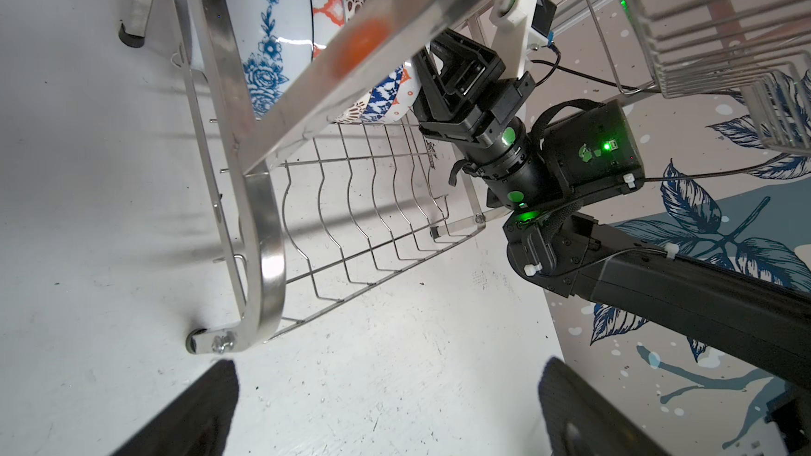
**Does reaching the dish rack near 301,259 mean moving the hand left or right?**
left

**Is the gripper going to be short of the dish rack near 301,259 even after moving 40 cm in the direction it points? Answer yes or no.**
no

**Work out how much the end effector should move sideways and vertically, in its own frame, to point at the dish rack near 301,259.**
left 7.8 cm and down 9.7 cm

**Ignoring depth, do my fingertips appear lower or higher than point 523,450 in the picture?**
higher

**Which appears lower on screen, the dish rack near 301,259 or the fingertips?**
the fingertips

